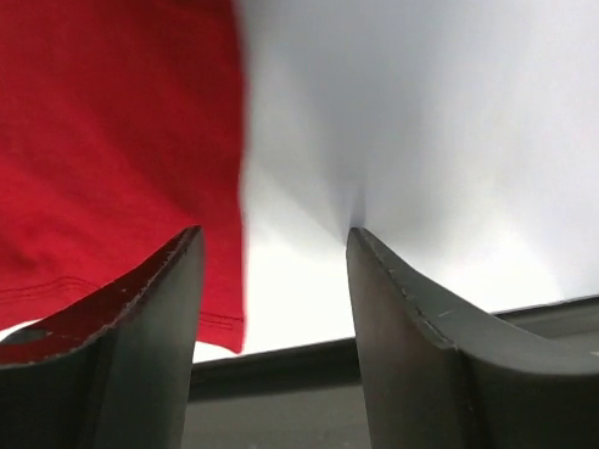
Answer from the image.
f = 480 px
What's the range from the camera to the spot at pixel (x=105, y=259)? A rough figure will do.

18 centimetres

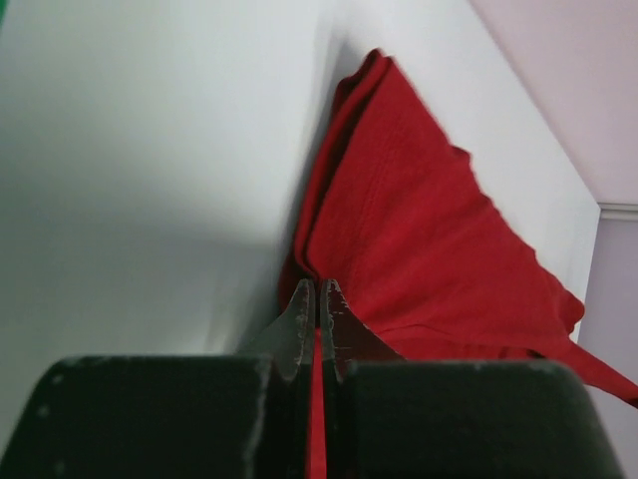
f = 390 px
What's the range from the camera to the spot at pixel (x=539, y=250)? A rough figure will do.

46 centimetres

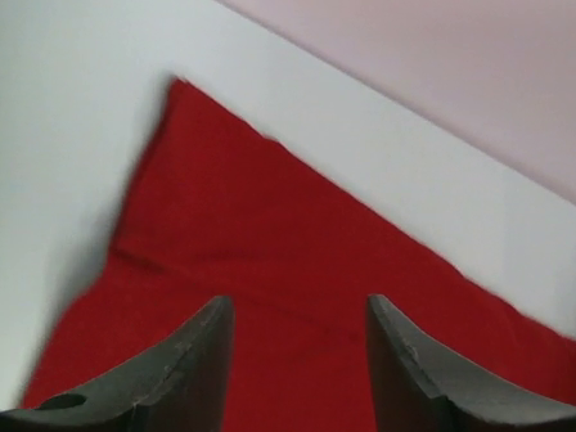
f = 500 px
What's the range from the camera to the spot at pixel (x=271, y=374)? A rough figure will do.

34 centimetres

